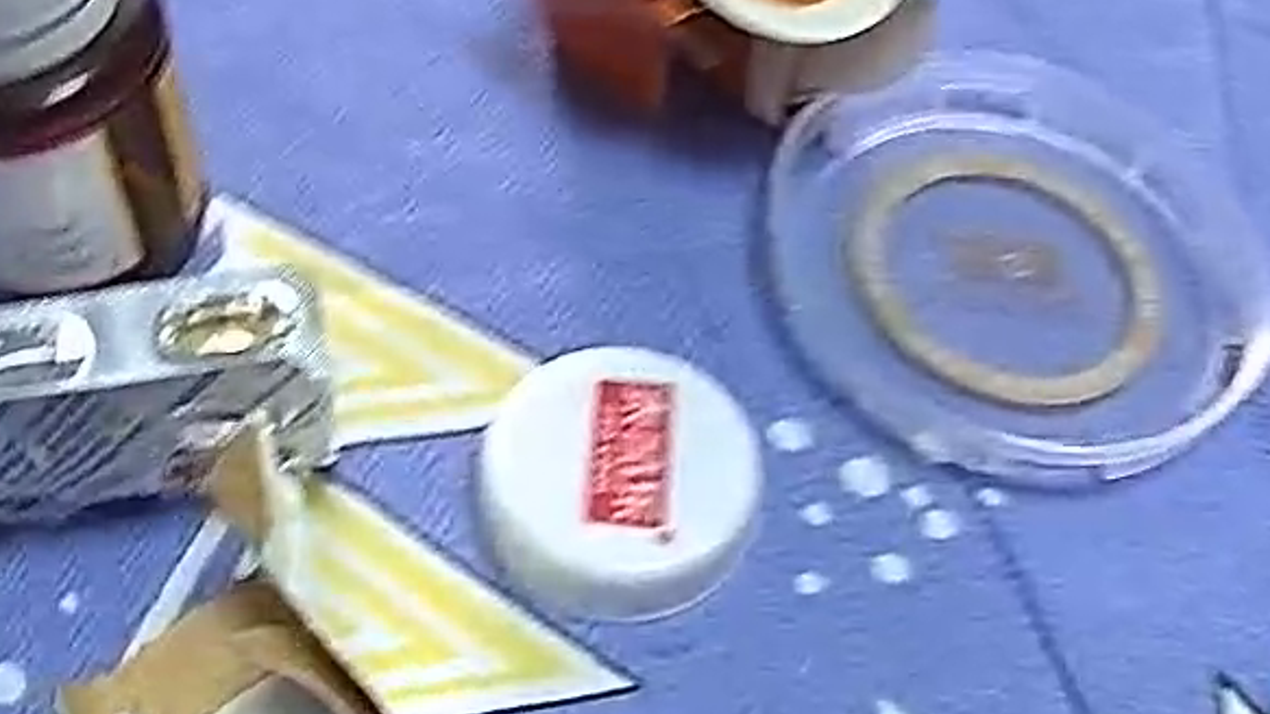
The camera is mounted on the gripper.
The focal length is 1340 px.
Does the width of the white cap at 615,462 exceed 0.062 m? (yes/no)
no
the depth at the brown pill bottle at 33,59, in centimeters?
The depth is 17.8 cm.
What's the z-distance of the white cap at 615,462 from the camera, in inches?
Roughly 7.3 in.
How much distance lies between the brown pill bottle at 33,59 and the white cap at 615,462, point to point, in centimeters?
Somewhere around 10.1 cm.
